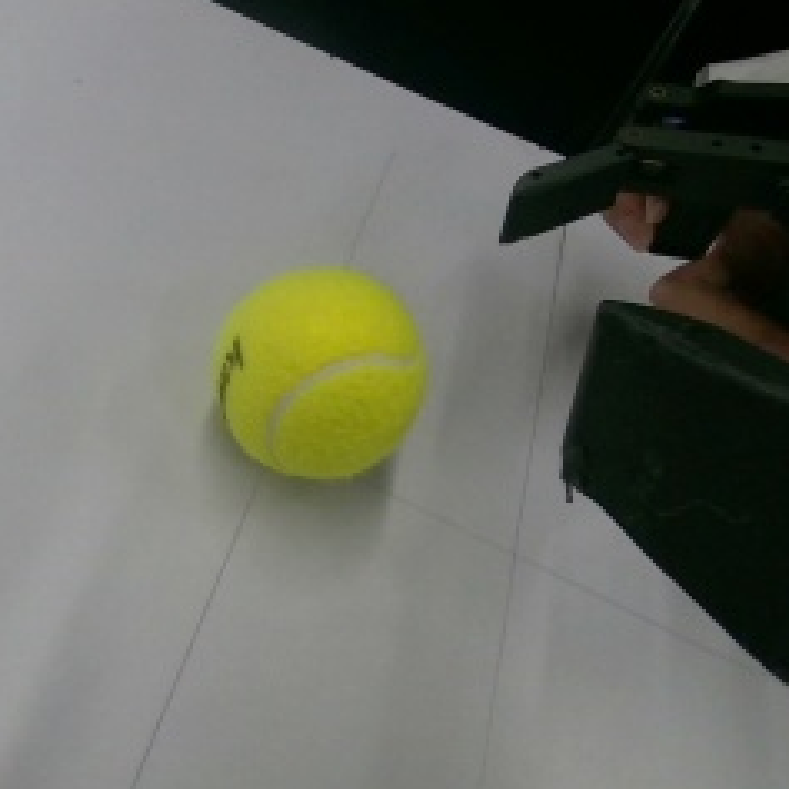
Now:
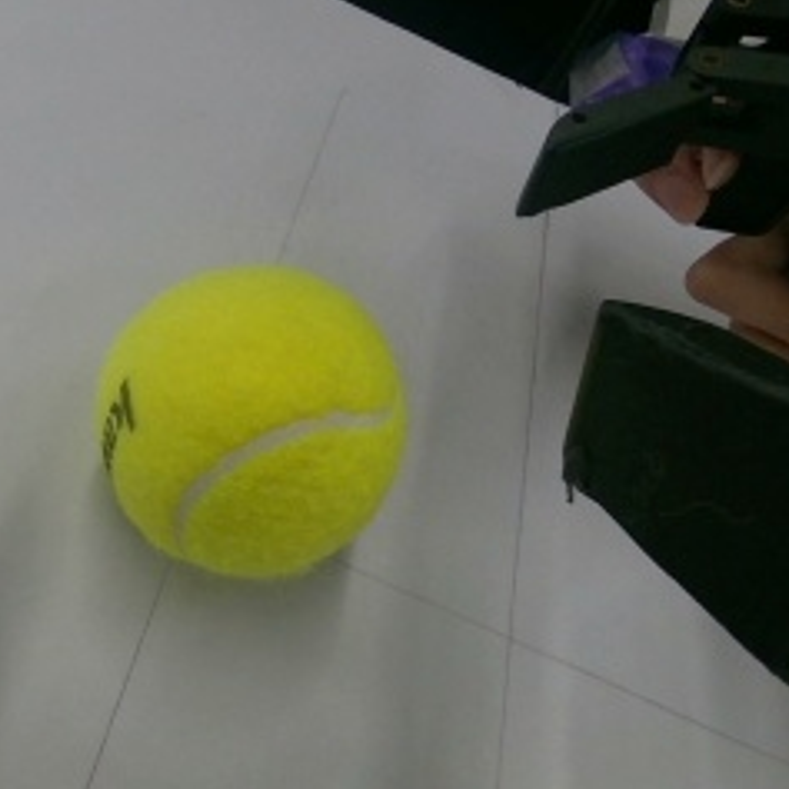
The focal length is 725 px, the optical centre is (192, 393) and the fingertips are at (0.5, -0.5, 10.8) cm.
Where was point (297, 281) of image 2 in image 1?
[353, 276]
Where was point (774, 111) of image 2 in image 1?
[682, 169]
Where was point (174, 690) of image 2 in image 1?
[263, 562]
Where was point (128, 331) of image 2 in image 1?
[237, 308]
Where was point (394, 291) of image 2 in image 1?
[428, 304]
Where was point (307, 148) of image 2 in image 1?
[364, 197]
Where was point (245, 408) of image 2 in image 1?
[315, 349]
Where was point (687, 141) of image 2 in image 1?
[622, 190]
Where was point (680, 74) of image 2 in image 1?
[612, 144]
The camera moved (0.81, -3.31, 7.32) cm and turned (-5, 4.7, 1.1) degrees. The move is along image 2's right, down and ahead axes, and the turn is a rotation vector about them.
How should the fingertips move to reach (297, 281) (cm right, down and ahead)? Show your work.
In image 1: (353, 276)
Lens distortion: small
Without the rotation = (353, 276) rotated by (5, -4.7, -1.1) degrees = (291, 210)
Disparity in y = 210 - 281 = -71 px
Pixels from centre = 210 - 393 = -183 px
Depth = (focal length * move down - pixels from centre * move ahead) / disparity = (725 * (-3.31) - (-183) * 7.32) / (-71) = (-2399.75 - (-1339.56)) / (-71) = -1060.19 / (-71) = 14.9 cm
Right of the camera = (x - centre x) * depth / focal length = (297 - 192) * 14.9 / 725 = 2.2 cm
Down from the camera = (y - centre y) * depth / focal length = (281 - 393) * 14.9 / 725 = -2.3 cm
From the fingertips = (right, down, depth) - fingertips = (2.2, -2.3, 14.9) - (0.5, -0.5, 10.8) = (1.7, -1.8, 4.1) cm
Between the fingers? no
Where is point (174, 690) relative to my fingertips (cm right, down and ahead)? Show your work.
In image 1: (263, 562)
Lens distortion: small
Without the rotation = (263, 562) rotated by (5, -4.7, -1.1) degrees = (205, 495)
Disparity in y = 495 - 690 = -195 px
Pixels from centre = 495 - 393 = 102 px
Depth = (focal length * move down - pixels from centre * move ahead) / disparity = (725 * (-3.31) - 102 * 7.32) / (-195) = (-2399.75 - 746.64) / (-195) = -3146.39 / (-195) = 16.1 cm
Right of the camera = (x - centre x) * depth / focal length = (174 - 192) * 16.1 / 725 = -0.4 cm
Down from the camera = (y - centre y) * depth / focal length = (690 - 393) * 16.1 / 725 = 6.6 cm
From the fingertips = (right, down, depth) - fingertips = (-0.4, 6.6, 16.1) - (0.5, -0.5, 10.8) = (-0.9, 7.1, 5.3) cm
Between the fingers? no
